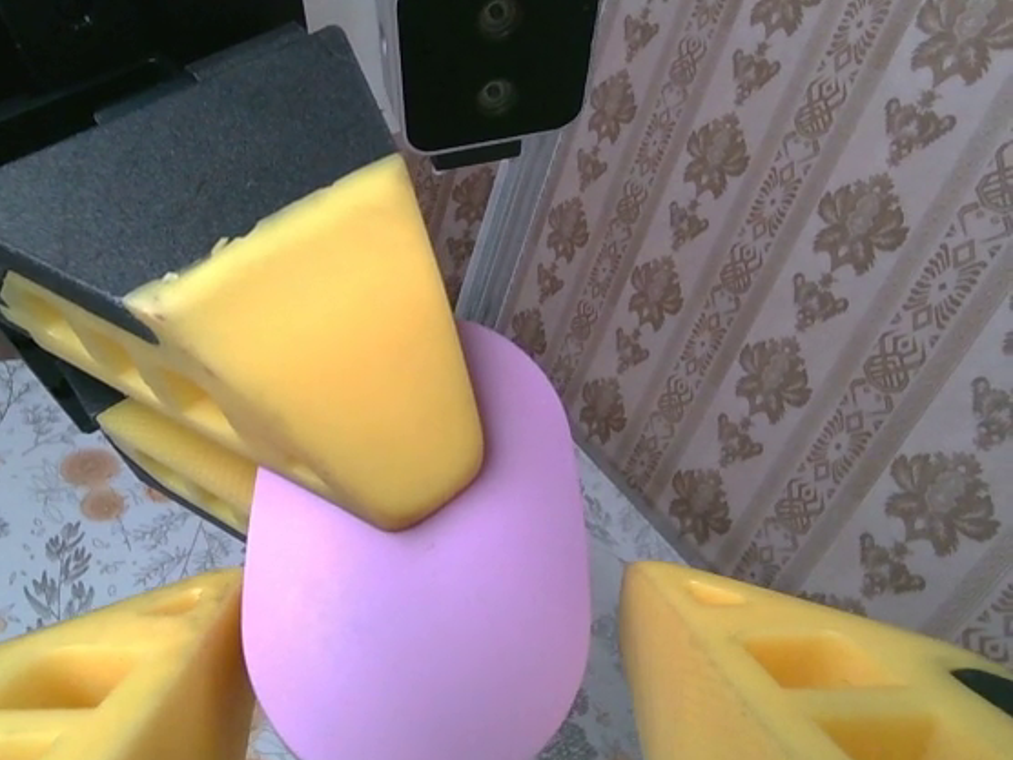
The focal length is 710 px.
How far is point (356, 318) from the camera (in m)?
0.077
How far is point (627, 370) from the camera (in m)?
0.708
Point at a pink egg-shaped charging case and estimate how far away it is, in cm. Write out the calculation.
Location: (423, 646)
Opposite edges: (248, 544), (585, 544)
Span in pixels = 585 − 248 = 337 px
True span ≈ 3.9 cm
Depth = focal length × true span ÷ span in pixels = 710 × 3.9 ÷ 337 = 8.2 cm
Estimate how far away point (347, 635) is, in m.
0.076
